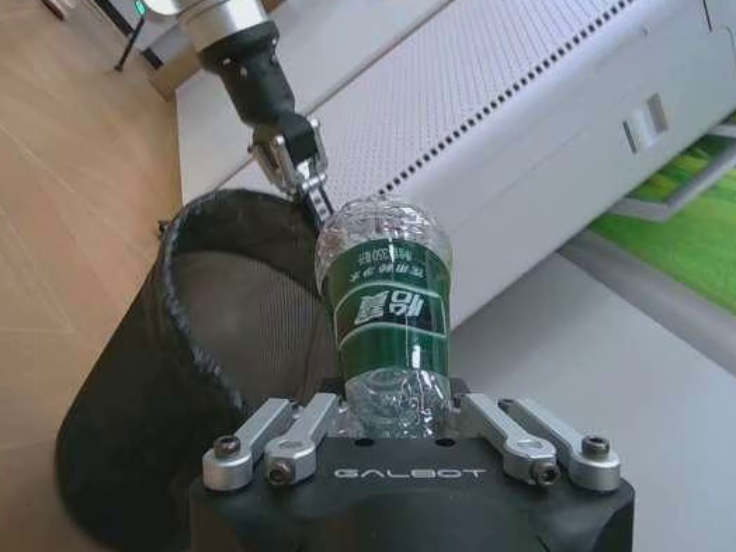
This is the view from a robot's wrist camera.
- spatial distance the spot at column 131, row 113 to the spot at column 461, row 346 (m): 1.304
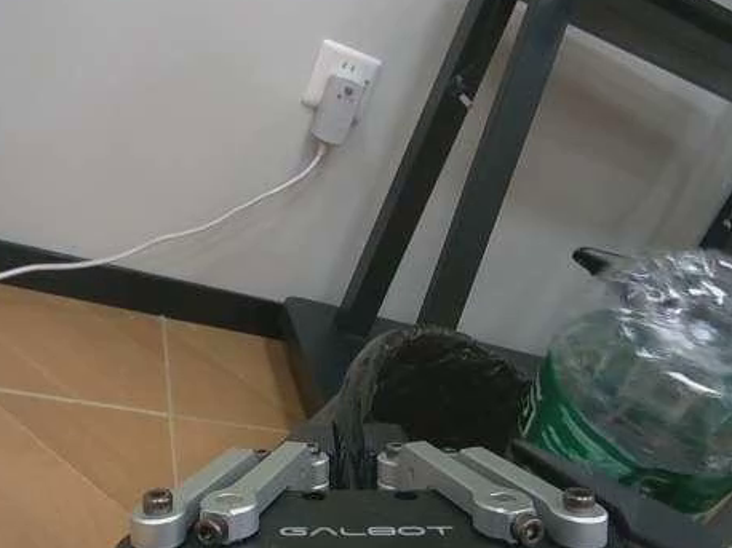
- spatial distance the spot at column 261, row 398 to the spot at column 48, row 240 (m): 0.344
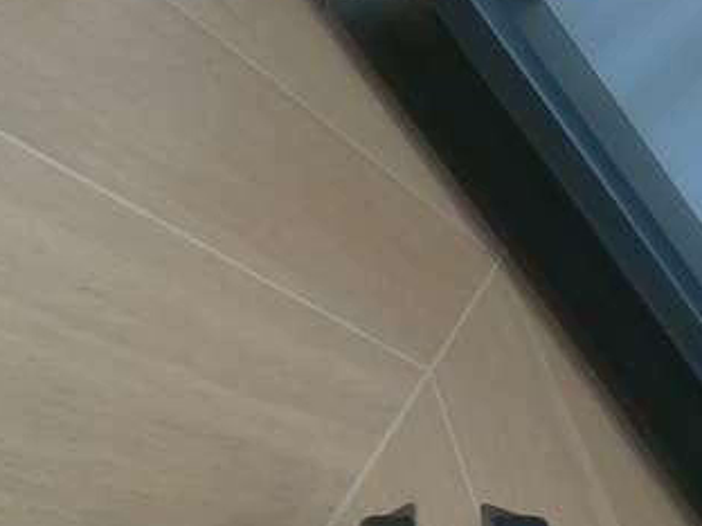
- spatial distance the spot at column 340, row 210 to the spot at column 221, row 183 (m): 0.082
